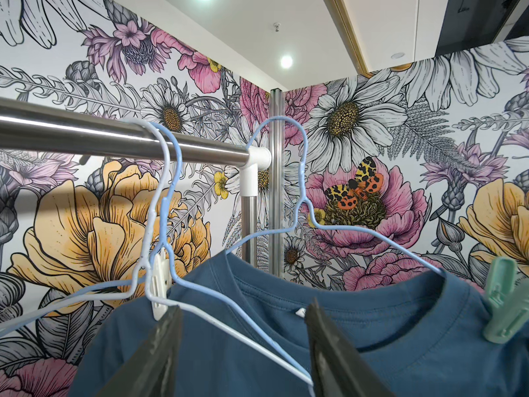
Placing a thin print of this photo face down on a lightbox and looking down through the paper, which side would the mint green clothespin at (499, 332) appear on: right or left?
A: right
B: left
B
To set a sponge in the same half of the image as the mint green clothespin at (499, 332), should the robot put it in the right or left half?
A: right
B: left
A
